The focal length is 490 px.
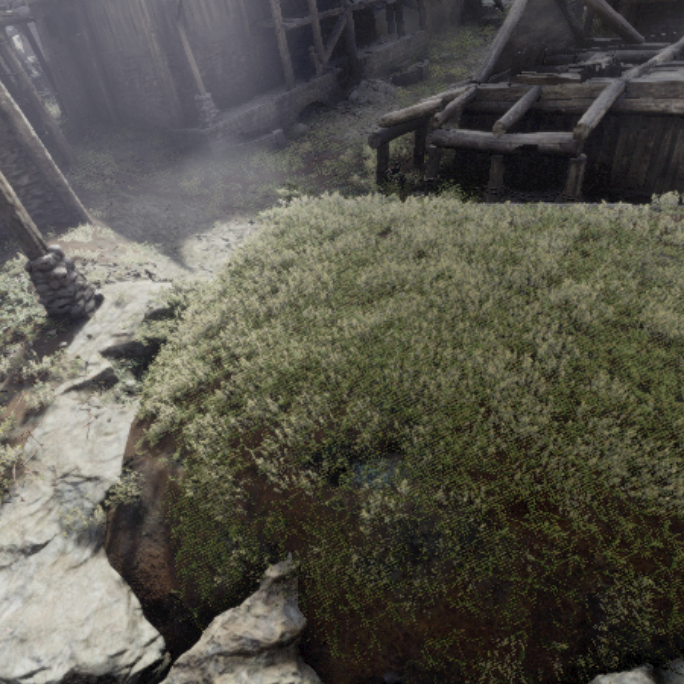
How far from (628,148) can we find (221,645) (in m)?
15.5

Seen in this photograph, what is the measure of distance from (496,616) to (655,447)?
223 centimetres

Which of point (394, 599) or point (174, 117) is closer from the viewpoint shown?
point (394, 599)

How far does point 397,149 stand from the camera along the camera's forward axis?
65.0ft

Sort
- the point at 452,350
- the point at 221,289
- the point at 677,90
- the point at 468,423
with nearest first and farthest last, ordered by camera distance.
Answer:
the point at 468,423 → the point at 452,350 → the point at 221,289 → the point at 677,90

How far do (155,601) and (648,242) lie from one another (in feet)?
26.1

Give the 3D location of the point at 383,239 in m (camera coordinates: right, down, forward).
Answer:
(0.68, -1.69, 7.91)

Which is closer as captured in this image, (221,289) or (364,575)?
(364,575)

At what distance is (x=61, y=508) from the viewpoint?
5988mm

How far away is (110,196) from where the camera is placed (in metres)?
16.6

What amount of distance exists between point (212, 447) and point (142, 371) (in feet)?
10.7

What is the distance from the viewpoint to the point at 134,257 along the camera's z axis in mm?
13447

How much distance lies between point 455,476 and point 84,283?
25.8 ft

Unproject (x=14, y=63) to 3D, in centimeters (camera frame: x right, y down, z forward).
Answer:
(-1108, -945, 1598)

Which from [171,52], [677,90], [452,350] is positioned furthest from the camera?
[171,52]

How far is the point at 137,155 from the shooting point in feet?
67.8

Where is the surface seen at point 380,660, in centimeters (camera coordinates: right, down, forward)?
(35, 291, 456)

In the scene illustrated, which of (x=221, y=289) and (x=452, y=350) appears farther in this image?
(x=221, y=289)

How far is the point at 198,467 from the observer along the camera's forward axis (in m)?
5.53

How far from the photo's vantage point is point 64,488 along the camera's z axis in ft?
20.1

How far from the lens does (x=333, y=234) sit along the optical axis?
835cm

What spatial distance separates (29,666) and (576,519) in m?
5.27

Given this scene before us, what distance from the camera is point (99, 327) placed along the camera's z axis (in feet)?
28.9
